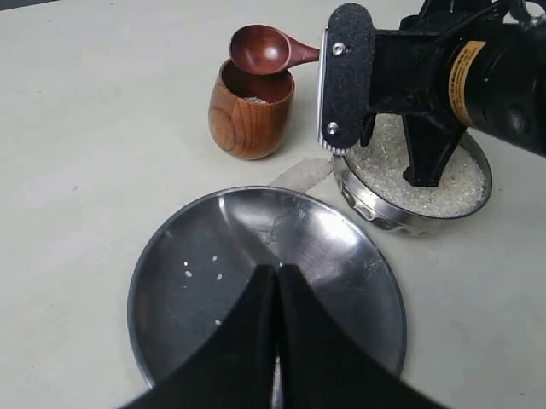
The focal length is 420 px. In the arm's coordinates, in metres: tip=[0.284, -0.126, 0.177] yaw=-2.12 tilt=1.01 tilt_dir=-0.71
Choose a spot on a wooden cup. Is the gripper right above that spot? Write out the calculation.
Wooden cup: pixel (250, 115)
Going straight down, the gripper lands at: (200, 406)
Gap right in the image ≈ 0.012 m
Gap up in the image ≈ 0.206 m
Image right, in the arm's axes = (cos(yaw), sin(yaw)) = (cos(-2.12), sin(-2.12)) = (-0.522, -0.853)
Image up, in the arm's axes = (-sin(yaw), cos(yaw)) = (0.853, -0.522)
Move = gap right * image right + gap up * image up = 0.012 * (-0.522, -0.853) + 0.206 * (0.853, -0.522) = (0.169, -0.118) m
New position = tip + move = (0.284, -0.126) + (0.169, -0.118) = (0.453, -0.244) m
Distance to move = sqrt(0.169^2 + (-0.118)^2) = 0.206 m
Lined up (within 0.02 m)? 0.206 >= 0.02, so no
